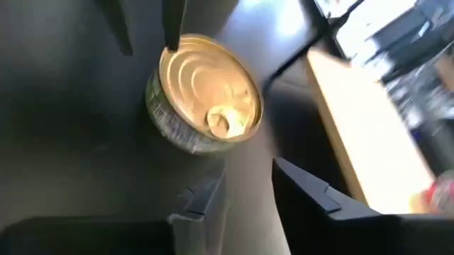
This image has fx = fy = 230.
Q1. Does the gold-lidded tin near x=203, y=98 lie on the left-hand or right-hand side of the gripper?
A1. left

Q2. How much should the hand move up or down, in its own frame, to line up with the gold-lidded tin in cm? Roughly is fine. Just the number. Positive means up.
A2. 2

Q3. From the fingertips, how far forward (along the gripper axis) is the gold-lidded tin in cm? Roughly is fine. Just the number.
A3. 6

